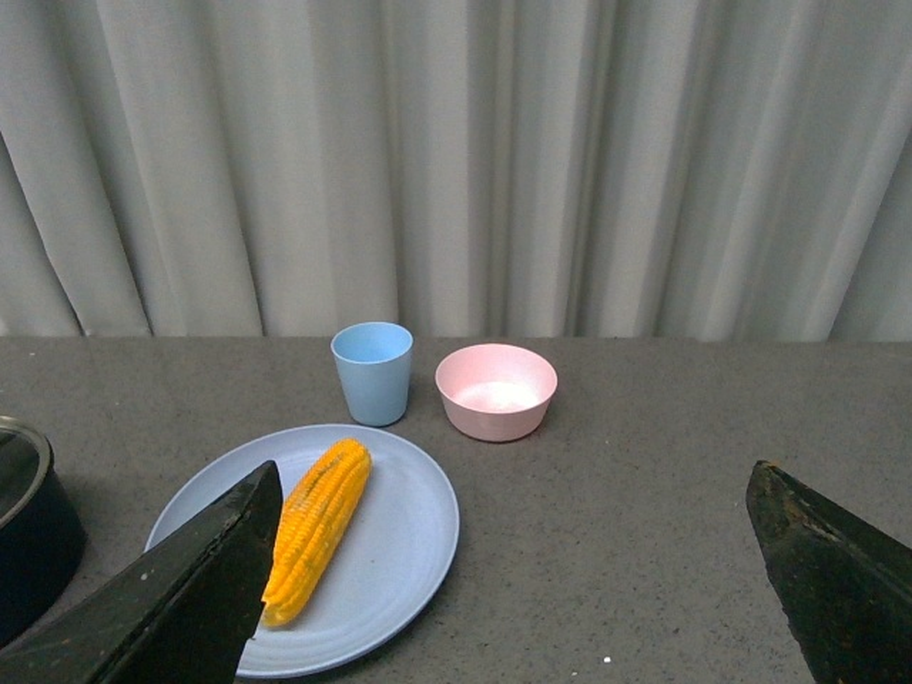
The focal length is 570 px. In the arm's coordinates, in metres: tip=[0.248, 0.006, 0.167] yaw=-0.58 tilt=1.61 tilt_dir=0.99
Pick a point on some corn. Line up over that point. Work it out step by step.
Corn: pixel (317, 529)
Going straight down, the gripper lands: below the picture
Offset right in the picture ~ -0.110 m
Offset up in the picture ~ 0.209 m
Picture right, in the arm's axes = (cos(yaw), sin(yaw)) = (cos(-0.58), sin(-0.58)) = (0.836, -0.548)
Picture up, in the arm's axes = (-sin(yaw), cos(yaw)) = (0.548, 0.836)
Move = offset right * picture right + offset up * picture up = -0.110 * (0.836, -0.548) + 0.209 * (0.548, 0.836) = (0.023, 0.235) m
Target = tip + move = (0.248, 0.006) + (0.023, 0.235) = (0.271, 0.241) m
Length of the move = sqrt(0.023**2 + 0.235**2) = 0.236 m
Lined up already (within 0.02 m)? 0.236 >= 0.02, so no
